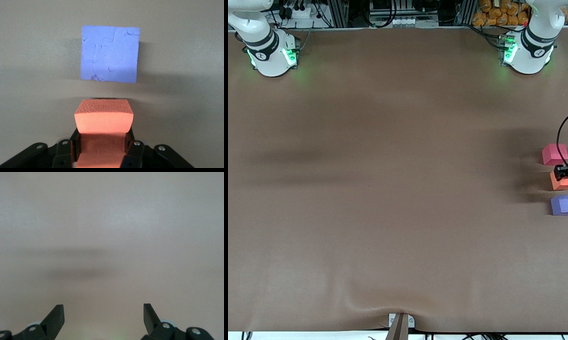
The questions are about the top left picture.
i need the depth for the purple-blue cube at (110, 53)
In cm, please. 14.6
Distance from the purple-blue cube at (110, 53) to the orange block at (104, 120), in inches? 2.8
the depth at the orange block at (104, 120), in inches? 5.5
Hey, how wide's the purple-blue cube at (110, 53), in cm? 6.1
